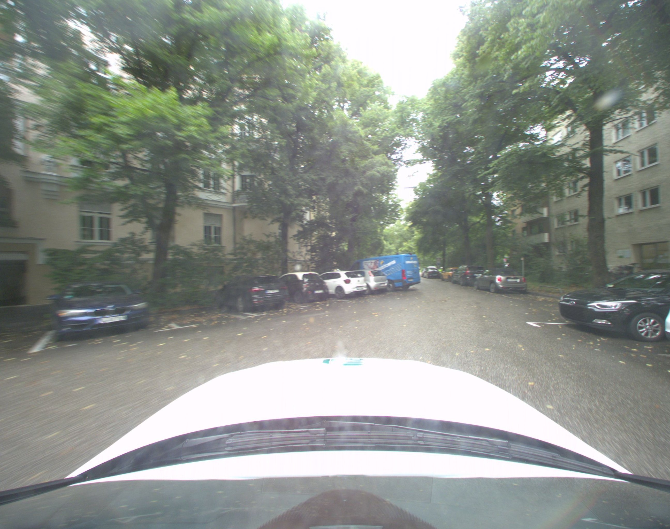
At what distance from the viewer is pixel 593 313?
219 inches

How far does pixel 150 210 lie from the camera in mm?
11108

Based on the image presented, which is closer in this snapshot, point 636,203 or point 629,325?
point 629,325

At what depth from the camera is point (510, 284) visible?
13.9m

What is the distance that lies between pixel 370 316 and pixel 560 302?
16.2ft

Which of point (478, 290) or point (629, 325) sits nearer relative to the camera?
point (629, 325)

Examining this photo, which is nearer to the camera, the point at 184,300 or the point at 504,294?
the point at 184,300

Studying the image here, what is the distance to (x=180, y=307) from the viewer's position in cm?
1122

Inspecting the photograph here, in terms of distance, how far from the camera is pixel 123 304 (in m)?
6.44

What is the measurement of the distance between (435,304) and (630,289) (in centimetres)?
533

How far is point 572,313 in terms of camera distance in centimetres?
591

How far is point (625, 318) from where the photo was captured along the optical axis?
5189mm

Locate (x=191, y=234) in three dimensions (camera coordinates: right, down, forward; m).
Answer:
(-10.26, -1.94, 17.32)

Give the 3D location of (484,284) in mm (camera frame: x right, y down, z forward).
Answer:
(9102, 1330, 15749)

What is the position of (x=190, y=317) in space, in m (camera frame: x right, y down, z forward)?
(-5.33, 1.90, 8.94)

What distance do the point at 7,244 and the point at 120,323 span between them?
11723 mm

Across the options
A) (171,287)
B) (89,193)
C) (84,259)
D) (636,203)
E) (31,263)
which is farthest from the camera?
(636,203)

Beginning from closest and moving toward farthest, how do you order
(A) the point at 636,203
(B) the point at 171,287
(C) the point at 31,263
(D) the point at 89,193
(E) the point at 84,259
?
(D) the point at 89,193
(E) the point at 84,259
(B) the point at 171,287
(C) the point at 31,263
(A) the point at 636,203

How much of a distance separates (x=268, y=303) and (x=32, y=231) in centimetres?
1326

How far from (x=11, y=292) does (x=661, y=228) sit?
44438 mm

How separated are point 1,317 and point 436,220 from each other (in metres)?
35.1

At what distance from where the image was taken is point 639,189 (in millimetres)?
17685

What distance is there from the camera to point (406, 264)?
15.3 meters
